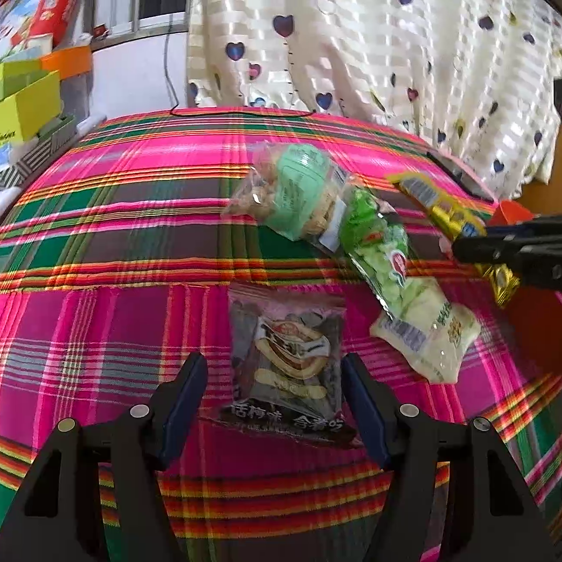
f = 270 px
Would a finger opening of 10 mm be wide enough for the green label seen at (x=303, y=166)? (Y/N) N
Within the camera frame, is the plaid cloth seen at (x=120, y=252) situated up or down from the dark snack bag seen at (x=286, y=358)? Up
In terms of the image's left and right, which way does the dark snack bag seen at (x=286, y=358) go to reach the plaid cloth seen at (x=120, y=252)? Left
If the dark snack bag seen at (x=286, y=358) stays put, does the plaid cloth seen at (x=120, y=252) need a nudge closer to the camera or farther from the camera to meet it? Closer
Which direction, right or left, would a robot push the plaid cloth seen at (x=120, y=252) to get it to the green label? Right
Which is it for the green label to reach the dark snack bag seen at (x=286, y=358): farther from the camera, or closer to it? Closer
